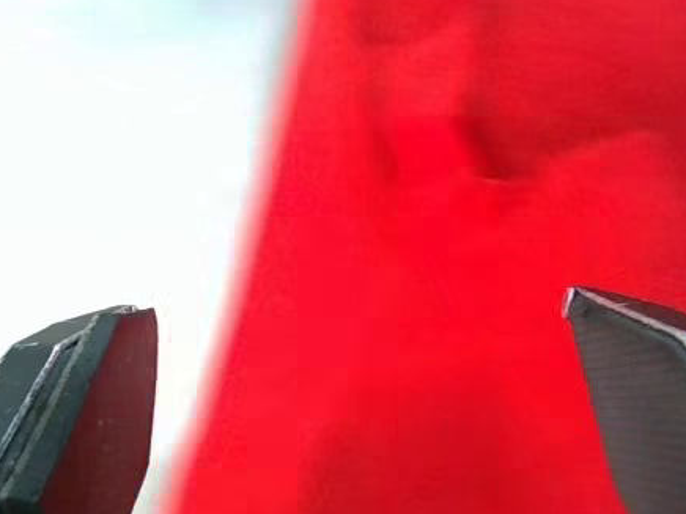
[request] As seen in the photo, which lies farther from the camera: the surface at (592,354) or the surface at (59,351)? Tell me briefly.
[reply] The surface at (592,354) is further.
[request] Guess how far the surface at (611,400) is from the lens. Tell me briefly.
[reply] The camera is 91 millimeters from the surface at (611,400).
[request] Does the surface at (666,315) appear deeper in the image than the surface at (468,139)? Write 1 for yes and 0 for no.
[reply] 0
[request] Checking: how far is the surface at (101,414) from my camera right now? Tell me briefly.
[reply] Around 66 millimeters.
[request] What's the z-distance of the surface at (417,179) from the camera? Tell me briefly.
[reply] Roughly 179 millimeters.
